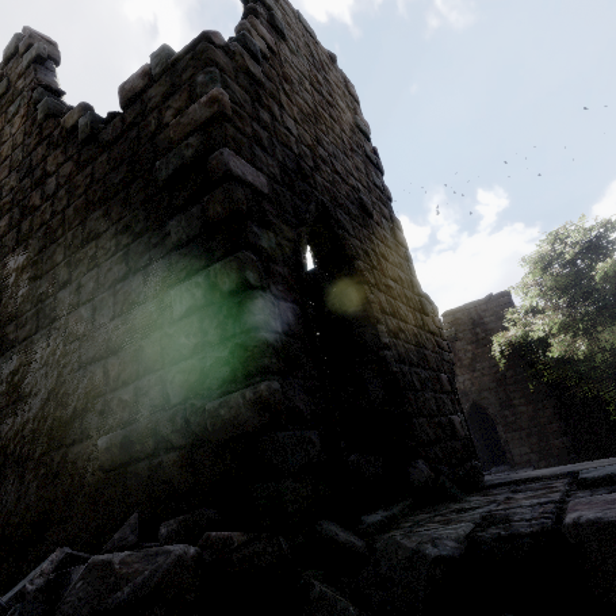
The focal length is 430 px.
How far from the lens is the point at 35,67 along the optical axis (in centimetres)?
803

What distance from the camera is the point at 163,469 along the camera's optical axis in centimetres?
420

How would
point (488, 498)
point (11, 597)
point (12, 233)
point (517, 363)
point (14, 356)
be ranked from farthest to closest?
point (517, 363), point (12, 233), point (14, 356), point (488, 498), point (11, 597)

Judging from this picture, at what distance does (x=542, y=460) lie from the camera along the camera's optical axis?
2327 cm

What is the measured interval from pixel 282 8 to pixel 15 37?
17.3ft

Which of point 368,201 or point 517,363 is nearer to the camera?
point 368,201

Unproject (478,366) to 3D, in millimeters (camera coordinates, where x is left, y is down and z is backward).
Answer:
(-10207, 3466, -25824)

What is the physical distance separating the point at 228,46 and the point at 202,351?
402 cm

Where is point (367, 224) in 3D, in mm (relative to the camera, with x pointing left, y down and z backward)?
(-1095, -1545, -7925)

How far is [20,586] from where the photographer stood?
3225 mm

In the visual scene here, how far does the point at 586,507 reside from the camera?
2975 millimetres

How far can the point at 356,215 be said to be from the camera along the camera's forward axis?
24.8 ft

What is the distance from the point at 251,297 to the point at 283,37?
5.89 metres

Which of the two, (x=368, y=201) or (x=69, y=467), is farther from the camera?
(x=368, y=201)

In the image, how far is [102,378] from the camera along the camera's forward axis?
197 inches

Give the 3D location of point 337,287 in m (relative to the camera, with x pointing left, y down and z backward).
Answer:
(-0.46, -0.32, -6.63)

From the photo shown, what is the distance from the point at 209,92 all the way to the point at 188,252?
1846mm

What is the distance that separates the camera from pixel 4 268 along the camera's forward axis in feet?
23.0

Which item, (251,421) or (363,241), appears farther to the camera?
(363,241)

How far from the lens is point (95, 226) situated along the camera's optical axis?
573 centimetres

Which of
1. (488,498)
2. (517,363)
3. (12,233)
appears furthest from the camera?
(517,363)

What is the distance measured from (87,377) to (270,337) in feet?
8.50

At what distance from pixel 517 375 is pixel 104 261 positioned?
80.6 ft
